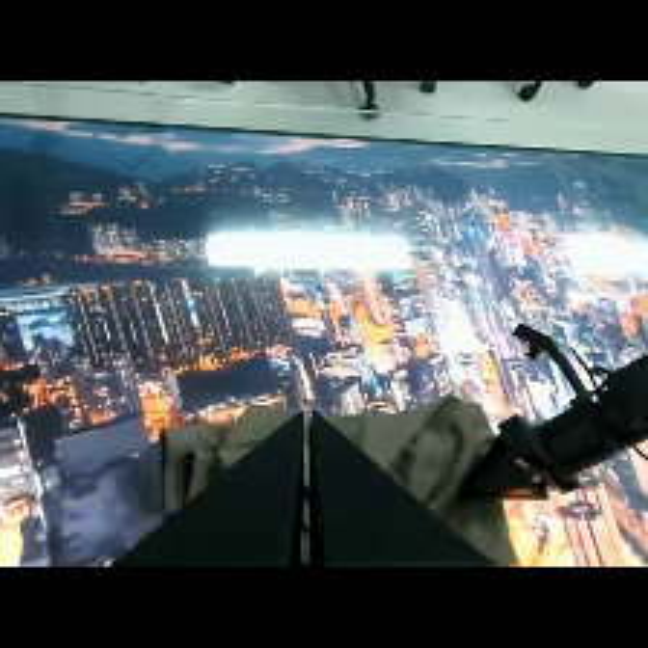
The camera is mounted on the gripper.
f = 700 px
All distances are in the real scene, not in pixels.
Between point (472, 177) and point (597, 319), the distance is 29cm.
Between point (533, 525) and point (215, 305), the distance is 41cm.
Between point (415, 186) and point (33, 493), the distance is 66cm.
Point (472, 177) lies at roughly 103cm from the camera.
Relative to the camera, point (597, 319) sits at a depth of 89cm.
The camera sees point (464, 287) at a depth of 88cm.
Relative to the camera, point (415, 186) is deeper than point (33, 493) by 39cm.
